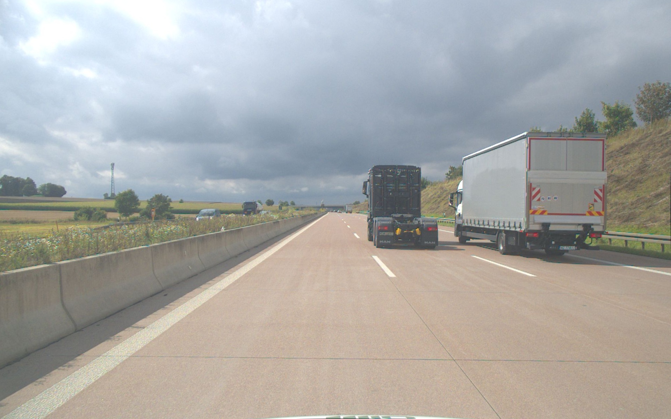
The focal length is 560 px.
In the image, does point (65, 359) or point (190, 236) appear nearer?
point (65, 359)

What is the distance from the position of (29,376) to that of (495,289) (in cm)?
835

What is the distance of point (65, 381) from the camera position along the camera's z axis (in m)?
5.11

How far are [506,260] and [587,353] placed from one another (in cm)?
1194

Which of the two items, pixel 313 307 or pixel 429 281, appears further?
pixel 429 281

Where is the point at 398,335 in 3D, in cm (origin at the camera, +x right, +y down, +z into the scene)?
(71, 152, 697)

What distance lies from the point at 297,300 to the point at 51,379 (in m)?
4.87

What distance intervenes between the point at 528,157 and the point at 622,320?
10.0 metres

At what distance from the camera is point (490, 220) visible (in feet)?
71.6

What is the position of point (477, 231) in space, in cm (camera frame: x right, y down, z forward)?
(603, 106, 2491)

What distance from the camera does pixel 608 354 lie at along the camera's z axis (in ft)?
20.2

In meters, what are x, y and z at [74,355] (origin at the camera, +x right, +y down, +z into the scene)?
(-2.78, 1.49, 5.91)

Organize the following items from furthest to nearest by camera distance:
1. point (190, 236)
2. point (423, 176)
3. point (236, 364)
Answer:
point (423, 176)
point (190, 236)
point (236, 364)

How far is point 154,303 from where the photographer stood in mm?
9111

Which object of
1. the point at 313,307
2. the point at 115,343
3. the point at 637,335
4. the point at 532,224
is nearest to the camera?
the point at 115,343

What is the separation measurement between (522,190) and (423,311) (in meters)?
10.8

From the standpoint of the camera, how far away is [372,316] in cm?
829

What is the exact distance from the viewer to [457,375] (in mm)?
5286

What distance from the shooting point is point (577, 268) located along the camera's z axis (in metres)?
15.5

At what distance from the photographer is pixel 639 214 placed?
32036 millimetres

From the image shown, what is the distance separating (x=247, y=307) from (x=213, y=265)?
6.16 meters

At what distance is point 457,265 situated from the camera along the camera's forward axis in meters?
15.9

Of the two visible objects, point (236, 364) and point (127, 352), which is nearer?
point (236, 364)
